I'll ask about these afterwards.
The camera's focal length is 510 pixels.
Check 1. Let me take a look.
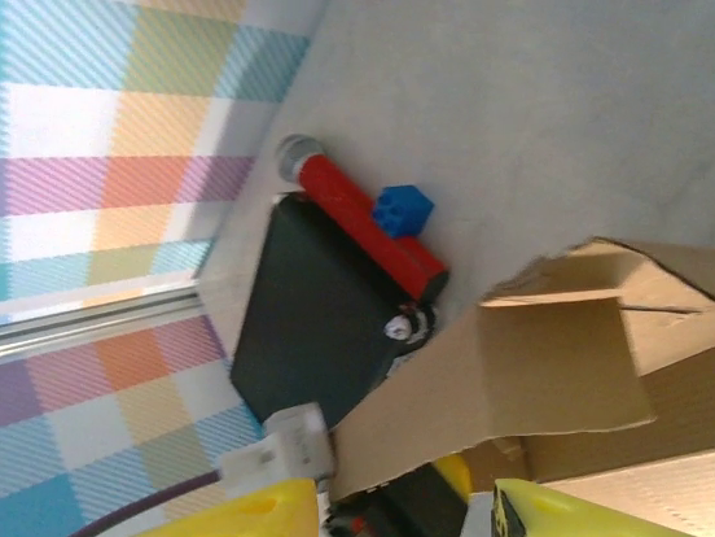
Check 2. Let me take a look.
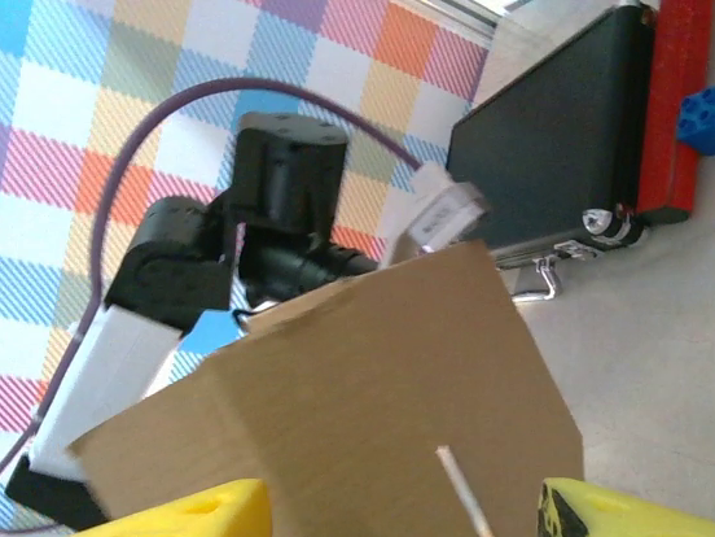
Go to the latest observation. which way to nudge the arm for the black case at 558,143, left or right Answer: Right.
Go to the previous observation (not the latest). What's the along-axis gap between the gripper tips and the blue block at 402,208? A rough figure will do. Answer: 354 mm.
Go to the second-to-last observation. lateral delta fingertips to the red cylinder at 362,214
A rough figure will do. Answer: Left by 33 mm.
